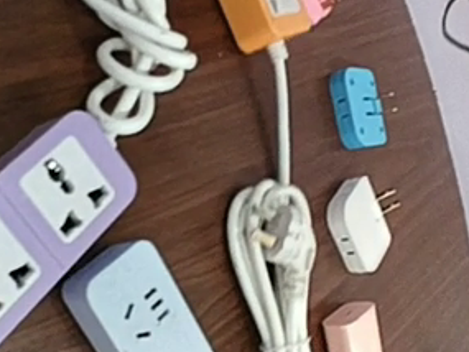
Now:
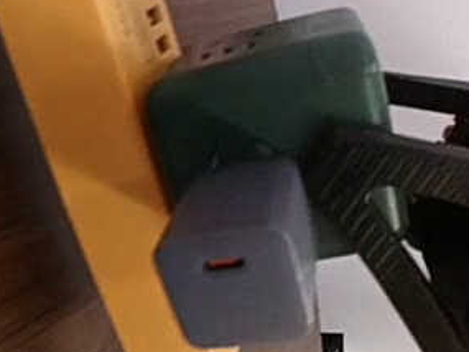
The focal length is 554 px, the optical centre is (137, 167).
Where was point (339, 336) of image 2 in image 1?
out of view
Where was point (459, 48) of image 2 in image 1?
out of view
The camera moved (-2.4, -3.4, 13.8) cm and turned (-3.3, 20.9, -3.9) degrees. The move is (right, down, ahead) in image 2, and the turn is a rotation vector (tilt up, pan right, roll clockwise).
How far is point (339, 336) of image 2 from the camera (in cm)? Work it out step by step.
Match in image 1: out of view, so can't triangulate
Estimated depth ≈ 62.7 cm
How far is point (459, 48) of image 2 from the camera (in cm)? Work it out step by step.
Match in image 1: out of view, so can't triangulate
Estimated depth ≈ 47.5 cm
